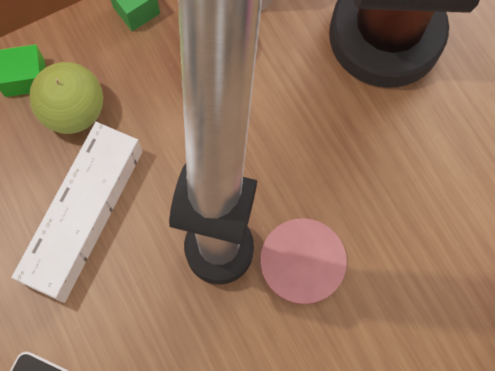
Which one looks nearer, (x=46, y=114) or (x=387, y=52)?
(x=46, y=114)

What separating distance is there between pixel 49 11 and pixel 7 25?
0.191 ft

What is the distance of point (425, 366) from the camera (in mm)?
715

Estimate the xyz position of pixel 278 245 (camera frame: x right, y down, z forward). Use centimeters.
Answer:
(3.3, 6.2, 74.4)

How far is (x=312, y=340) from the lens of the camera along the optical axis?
72.1cm

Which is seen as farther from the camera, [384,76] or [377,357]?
[384,76]

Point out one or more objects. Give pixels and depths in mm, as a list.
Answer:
- block (19,69): 766 mm

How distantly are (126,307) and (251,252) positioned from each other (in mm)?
140

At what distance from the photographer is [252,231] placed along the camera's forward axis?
752mm

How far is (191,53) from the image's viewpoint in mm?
364

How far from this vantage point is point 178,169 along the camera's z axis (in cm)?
77.1

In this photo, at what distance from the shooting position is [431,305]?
73.2cm

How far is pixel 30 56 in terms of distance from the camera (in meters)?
0.770

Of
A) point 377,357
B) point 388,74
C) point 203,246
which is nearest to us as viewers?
point 203,246

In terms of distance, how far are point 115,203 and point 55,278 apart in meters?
0.105

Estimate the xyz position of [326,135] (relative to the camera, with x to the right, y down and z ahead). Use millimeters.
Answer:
(87, -55, 785)

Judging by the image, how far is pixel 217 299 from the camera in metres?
0.731

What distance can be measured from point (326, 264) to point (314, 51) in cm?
24.6
